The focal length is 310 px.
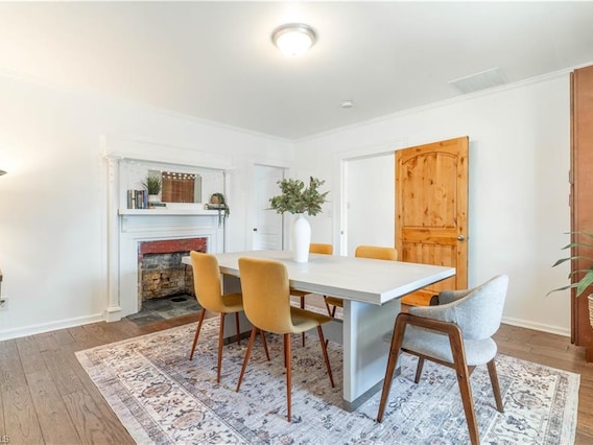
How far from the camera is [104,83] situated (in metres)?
3.15

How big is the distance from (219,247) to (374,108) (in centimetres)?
281

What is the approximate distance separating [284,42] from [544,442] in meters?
2.81

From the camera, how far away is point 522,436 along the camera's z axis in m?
1.58

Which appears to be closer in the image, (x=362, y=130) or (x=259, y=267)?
(x=259, y=267)

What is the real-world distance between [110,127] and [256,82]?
5.79 ft

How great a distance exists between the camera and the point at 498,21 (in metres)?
2.16

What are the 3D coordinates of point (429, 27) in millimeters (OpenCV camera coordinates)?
(947, -1384, 2227)

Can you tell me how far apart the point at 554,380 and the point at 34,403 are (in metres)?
3.32

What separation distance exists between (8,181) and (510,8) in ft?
14.0

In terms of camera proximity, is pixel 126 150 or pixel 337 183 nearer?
pixel 126 150

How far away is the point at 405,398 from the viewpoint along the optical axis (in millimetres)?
1937

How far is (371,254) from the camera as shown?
294cm

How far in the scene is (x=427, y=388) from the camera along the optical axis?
80.9 inches

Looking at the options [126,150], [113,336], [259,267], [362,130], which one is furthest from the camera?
[362,130]

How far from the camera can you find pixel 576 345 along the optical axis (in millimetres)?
2461

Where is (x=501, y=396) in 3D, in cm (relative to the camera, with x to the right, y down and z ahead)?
(125, 106, 191)

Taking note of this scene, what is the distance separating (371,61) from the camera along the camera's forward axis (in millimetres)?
2695

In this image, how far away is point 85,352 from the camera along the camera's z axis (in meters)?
2.63

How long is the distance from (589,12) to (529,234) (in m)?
1.88

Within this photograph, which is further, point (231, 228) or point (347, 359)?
point (231, 228)

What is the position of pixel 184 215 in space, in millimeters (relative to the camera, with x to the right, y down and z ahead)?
(-1482, -90, 4171)

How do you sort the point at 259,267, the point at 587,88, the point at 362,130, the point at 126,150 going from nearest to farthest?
the point at 259,267, the point at 587,88, the point at 126,150, the point at 362,130
